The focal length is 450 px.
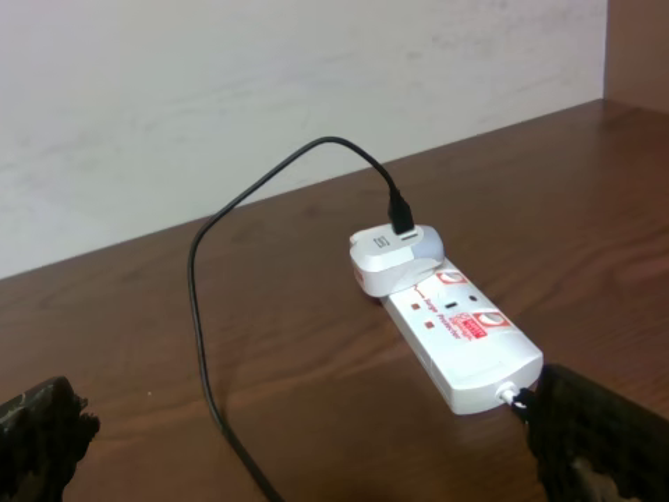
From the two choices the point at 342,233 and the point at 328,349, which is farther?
the point at 342,233

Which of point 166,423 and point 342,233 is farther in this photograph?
point 342,233

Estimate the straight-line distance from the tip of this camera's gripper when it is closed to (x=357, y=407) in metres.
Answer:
0.22

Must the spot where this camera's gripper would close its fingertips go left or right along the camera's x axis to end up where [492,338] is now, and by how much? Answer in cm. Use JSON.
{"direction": "right", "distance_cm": 10.8}

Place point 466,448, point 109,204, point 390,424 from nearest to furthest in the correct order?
point 466,448, point 390,424, point 109,204

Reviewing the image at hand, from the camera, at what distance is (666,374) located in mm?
285

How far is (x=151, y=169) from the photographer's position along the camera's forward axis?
549mm

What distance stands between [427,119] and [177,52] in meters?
0.33

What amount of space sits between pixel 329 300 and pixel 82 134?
36.2 cm

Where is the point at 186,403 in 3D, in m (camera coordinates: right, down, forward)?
(-0.110, 0.113, 0.325)

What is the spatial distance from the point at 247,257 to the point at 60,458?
40.8 centimetres

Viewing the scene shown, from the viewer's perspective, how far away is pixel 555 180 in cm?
50.7

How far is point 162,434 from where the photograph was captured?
30.5 centimetres

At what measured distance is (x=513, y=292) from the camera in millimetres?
370

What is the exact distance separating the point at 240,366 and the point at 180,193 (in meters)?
0.31

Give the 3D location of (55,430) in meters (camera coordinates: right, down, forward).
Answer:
(-0.054, 0.035, 0.083)

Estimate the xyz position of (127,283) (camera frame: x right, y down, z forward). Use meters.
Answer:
(-0.235, 0.037, 0.494)

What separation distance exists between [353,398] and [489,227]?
0.23 m

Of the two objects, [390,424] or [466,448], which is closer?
[466,448]

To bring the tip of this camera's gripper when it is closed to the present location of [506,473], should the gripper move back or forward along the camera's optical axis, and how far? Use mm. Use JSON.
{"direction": "forward", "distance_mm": 152}

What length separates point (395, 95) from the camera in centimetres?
59.2

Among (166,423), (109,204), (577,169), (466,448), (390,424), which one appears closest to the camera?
(466,448)

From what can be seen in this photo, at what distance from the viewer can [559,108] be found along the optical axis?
66.6 centimetres

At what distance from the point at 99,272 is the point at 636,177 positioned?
0.60 m

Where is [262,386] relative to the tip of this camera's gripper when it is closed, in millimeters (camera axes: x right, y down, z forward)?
(-44, 65, 233)

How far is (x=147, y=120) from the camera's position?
1.713ft

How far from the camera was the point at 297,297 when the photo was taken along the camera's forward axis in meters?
0.41
